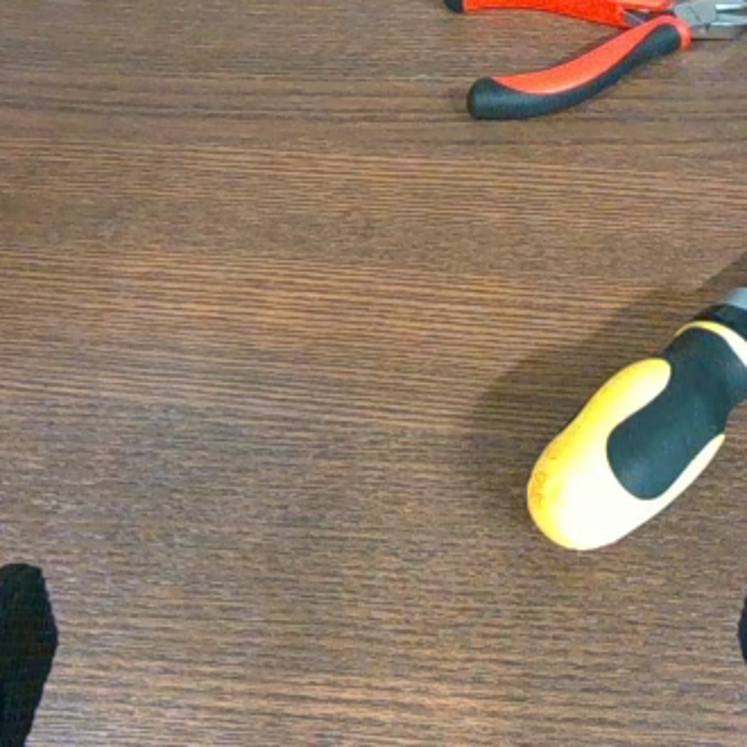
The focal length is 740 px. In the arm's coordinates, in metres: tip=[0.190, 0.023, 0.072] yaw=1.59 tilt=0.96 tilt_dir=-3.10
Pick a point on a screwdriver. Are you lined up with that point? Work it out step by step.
Screwdriver: pixel (639, 442)
Spot straight below the gripper: (410, 666)
Gap right in the image ≈ 0.052 m
Gap up in the image ≈ 0.043 m
Image right, in the arm's axes = (cos(yaw), sin(yaw)) = (cos(1.59), sin(1.59)) = (-0.019, 1.000)
Image up, in the arm's axes = (-sin(yaw), cos(yaw)) = (-1.000, -0.019)
Move = gap right × image right + gap up × image up = 0.052 × (-0.019, 1.000) + 0.043 × (-1.000, -0.019) = (-0.044, 0.051) m
Goal = tip + move = (0.190, 0.023) + (-0.044, 0.051) = (0.146, 0.074) m
Length of the move = √((-0.044)² + 0.051²) = 0.067 m
Lined up (within 0.02 m)? 0.067 ≥ 0.02, so no
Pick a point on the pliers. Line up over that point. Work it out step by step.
Pliers: pixel (664, 23)
Spot straight below the gripper: (410, 666)
Gap right in the image ≈ 0.088 m
Gap up in the image ≈ 0.202 m
Image right, in the arm's axes = (cos(yaw), sin(yaw)) = (cos(1.59), sin(1.59)) = (-0.019, 1.000)
Image up, in the arm's axes = (-sin(yaw), cos(yaw)) = (-1.000, -0.019)
Move = gap right × image right + gap up × image up = 0.088 × (-0.019, 1.000) + 0.202 × (-1.000, -0.019) = (-0.204, 0.084) m
Goal = tip + move = (0.190, 0.023) + (-0.204, 0.084) = (-0.014, 0.107) m
Length of the move = √((-0.204)² + 0.084²) = 0.221 m
Already lined up (within 0.02 m)? 0.221 ≥ 0.02, so no
